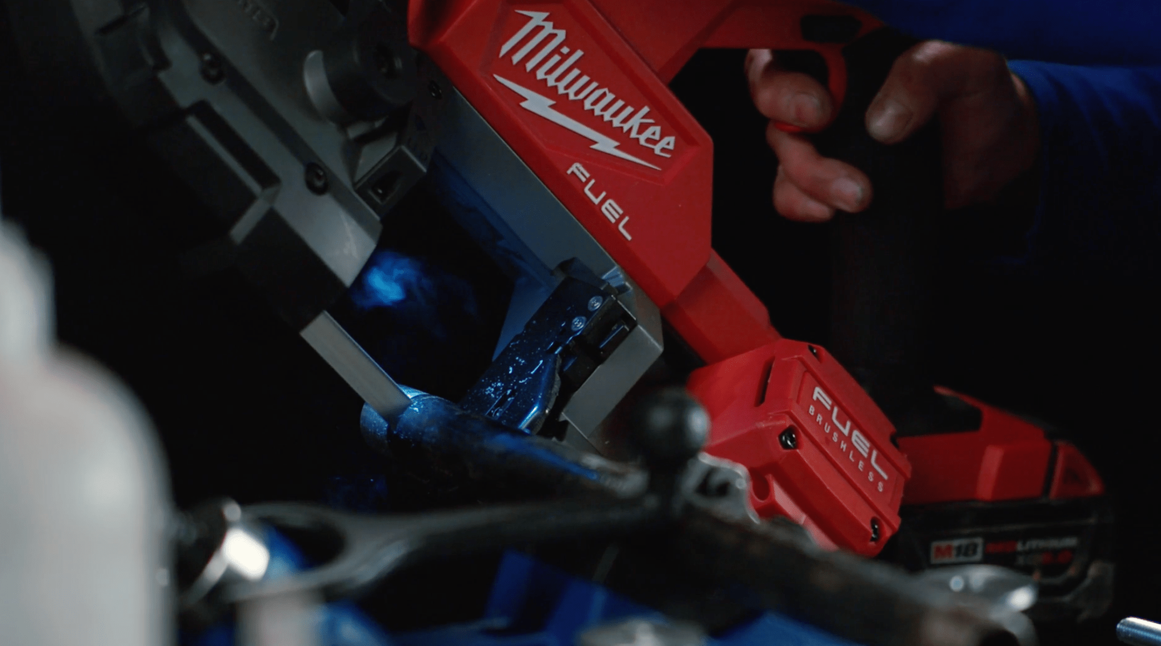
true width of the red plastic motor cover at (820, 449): 0.07 m
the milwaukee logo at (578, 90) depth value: 0.59 m
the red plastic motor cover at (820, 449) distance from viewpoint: 0.63 m
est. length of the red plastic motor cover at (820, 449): 0.10 m
